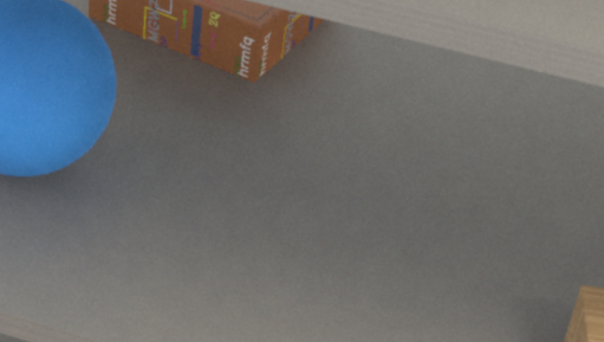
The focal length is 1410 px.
depth check: the ball @ 23,83 beyond the spot at pixel 281,37?
No.

Say the depth of the spot at pixel 186,109.
562 millimeters.

distance from camera to the spot at pixel 518,179?
550 millimeters.

Given 340 millimeters, is the spot at pixel 278,89 nearer the camera than that?
No.

Could you estimate how far the spot at pixel 452,236 is from the camera?
518 millimeters.

I need the actual distance from the ball @ 23,83 to the spot at pixel 452,236, not the on-screen one.
165 millimeters.

What is the depth value of the spot at pixel 354,228?
515 millimeters.

Looking at this photo, what's the depth of the spot at pixel 331,206?
524 millimeters.

